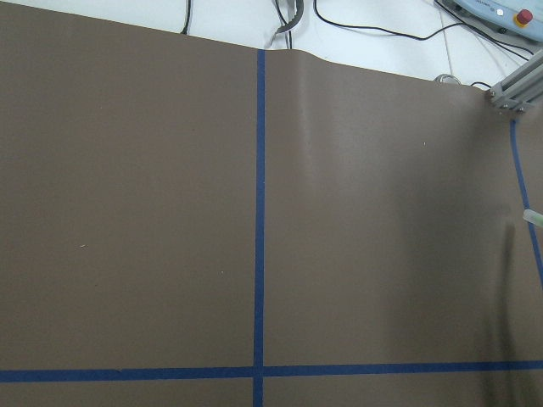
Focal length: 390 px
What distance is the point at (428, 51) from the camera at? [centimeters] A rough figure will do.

Around 77 cm.

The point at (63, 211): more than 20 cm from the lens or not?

Yes.

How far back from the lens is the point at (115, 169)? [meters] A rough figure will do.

Around 0.43 m.

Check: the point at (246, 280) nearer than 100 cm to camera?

Yes.

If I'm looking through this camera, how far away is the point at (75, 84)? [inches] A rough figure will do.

Maybe 18 in.

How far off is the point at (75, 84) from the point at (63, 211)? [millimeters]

Best guess: 151 mm.

